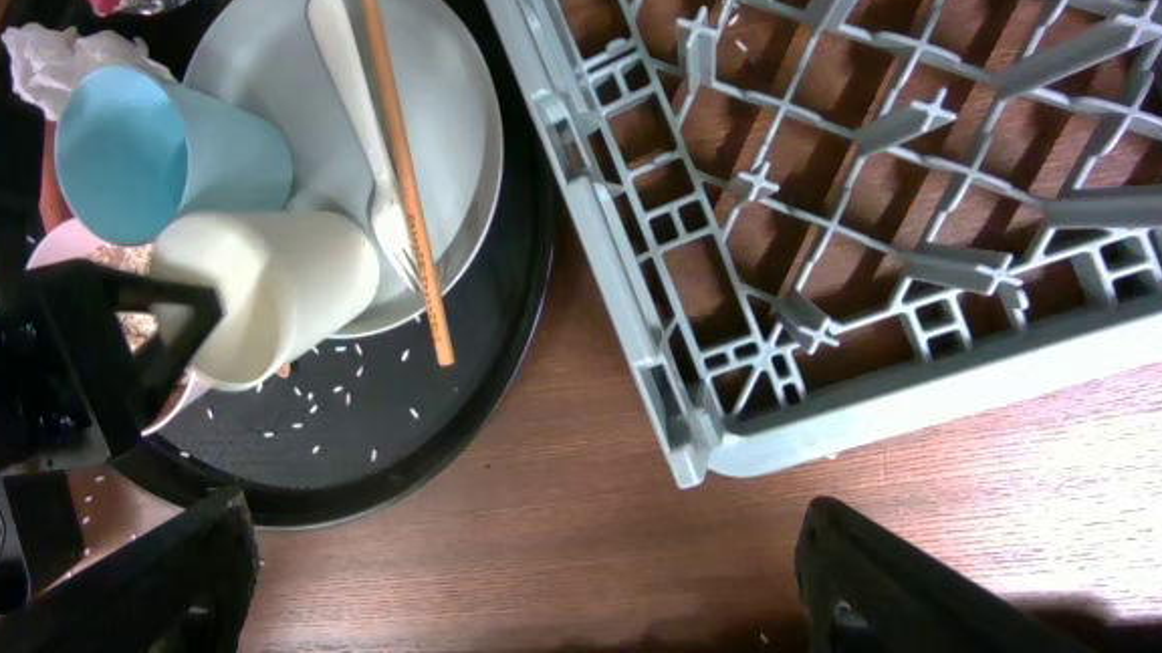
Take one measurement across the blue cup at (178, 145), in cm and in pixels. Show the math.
Real size: about 7.0 cm
Edges: (144, 243), (197, 93)
Apparent size = sqrt((197 - 144)^2 + (243 - 93)^2) = 159 px
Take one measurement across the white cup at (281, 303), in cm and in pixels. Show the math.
Real size: about 6.4 cm
Edges: (242, 215), (303, 351)
Apparent size = sqrt((303 - 242)^2 + (351 - 215)^2) = 149 px
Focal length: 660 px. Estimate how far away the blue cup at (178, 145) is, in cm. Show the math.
Depth = focal length * real size / apparent size = 660 * 7.0 / 159 = 29.1 cm
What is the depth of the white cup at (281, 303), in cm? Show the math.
Depth = focal length * real size / apparent size = 660 * 6.4 / 149 = 28.3 cm
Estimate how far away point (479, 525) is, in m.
0.351
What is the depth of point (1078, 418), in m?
0.272
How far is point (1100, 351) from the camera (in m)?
0.241
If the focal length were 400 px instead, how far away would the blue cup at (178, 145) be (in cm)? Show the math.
Depth = focal length * real size / apparent size = 400 * 7.0 / 159 = 17.6 cm
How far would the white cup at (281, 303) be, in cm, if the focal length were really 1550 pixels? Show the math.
Depth = focal length * real size / apparent size = 1550 * 6.4 / 149 = 66.6 cm
